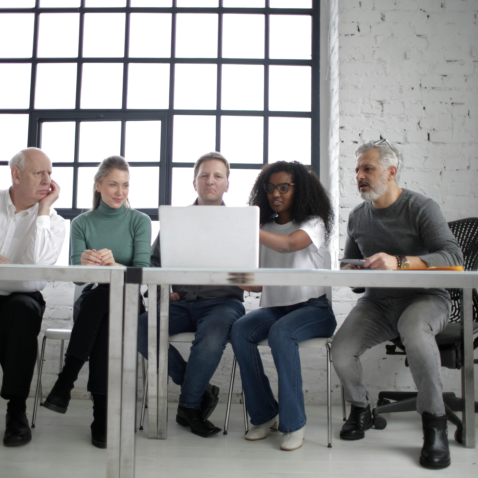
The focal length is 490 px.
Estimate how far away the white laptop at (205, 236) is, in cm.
148.4
